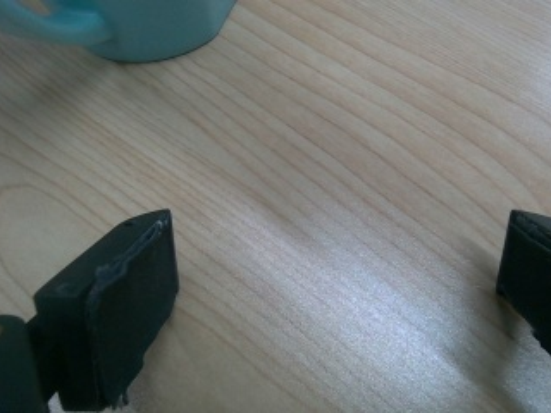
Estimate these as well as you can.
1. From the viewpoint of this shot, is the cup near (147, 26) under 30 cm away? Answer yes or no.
yes
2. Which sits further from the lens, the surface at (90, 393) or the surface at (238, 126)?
the surface at (238, 126)
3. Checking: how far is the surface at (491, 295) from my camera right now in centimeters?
9.5 cm
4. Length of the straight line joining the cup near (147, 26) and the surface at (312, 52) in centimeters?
5.9 cm
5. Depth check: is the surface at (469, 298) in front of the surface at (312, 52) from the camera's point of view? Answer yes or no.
yes
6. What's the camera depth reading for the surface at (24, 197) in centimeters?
11.9 cm
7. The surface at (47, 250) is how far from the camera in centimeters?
11.0 cm
